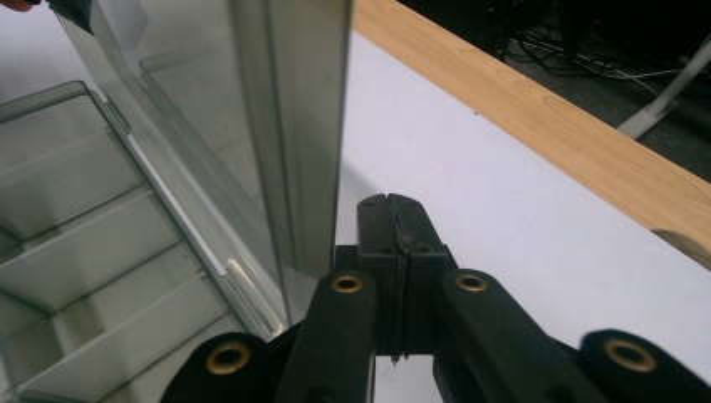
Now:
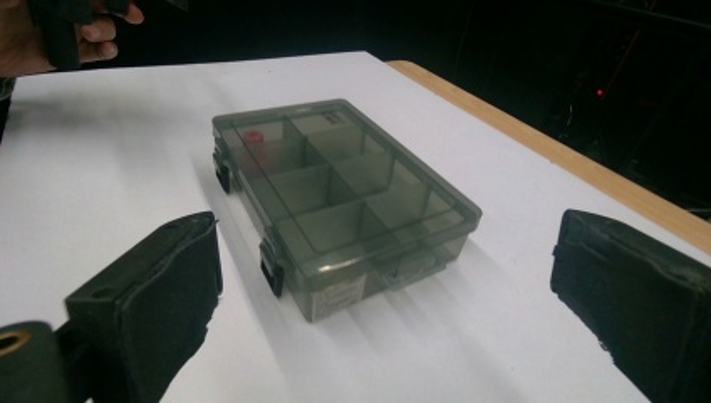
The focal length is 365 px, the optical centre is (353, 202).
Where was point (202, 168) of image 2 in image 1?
out of view
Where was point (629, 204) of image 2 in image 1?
[588, 162]
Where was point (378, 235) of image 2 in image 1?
out of view
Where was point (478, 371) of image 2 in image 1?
out of view
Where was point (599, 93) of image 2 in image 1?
out of view
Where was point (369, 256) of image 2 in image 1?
out of view
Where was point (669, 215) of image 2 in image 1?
[643, 172]
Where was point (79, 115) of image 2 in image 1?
out of view
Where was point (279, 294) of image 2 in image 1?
out of view
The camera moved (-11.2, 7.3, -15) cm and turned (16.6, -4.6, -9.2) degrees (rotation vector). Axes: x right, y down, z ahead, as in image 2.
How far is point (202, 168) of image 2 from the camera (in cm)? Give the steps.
Same point in image 1: out of view, so can't triangulate
Estimated depth ≈ 32.9 cm
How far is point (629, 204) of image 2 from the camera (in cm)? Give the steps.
Same point in image 1: (588, 162)
Lens distortion: small
With the camera's turn undone = (588, 162) rotated by (-16.6, 4.6, 9.2) degrees = (634, 313)
Disparity in y = 313 - 204 = 109 px
Pixels from centre = 313 - 202 = 111 px
Depth = (focal length · move down - pixels from centre · move ahead) / disparity = (365 · 7.3 - 111 · (-15)) / 109 = (2664.5 - (-1665)) / 109 = 4329.5 / 109 = 39.7 cm
